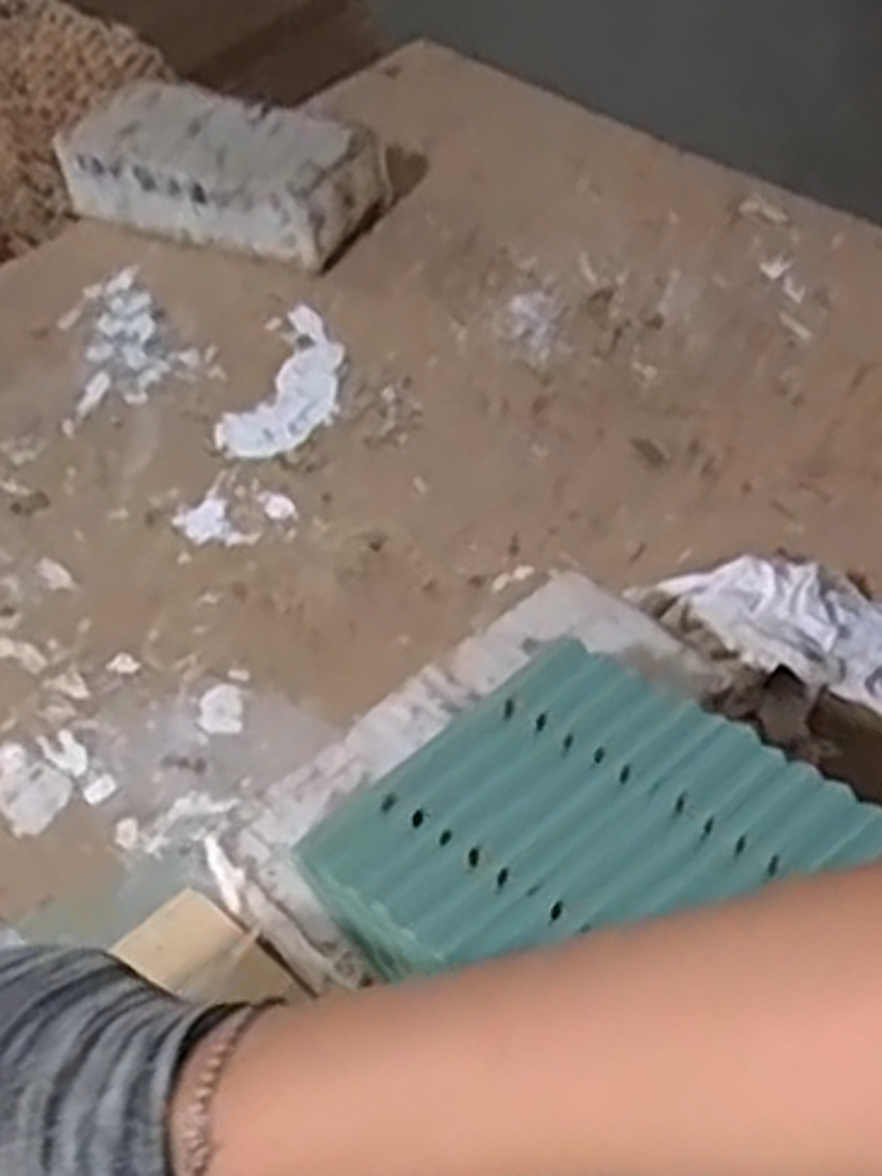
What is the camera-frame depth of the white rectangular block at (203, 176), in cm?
105.2
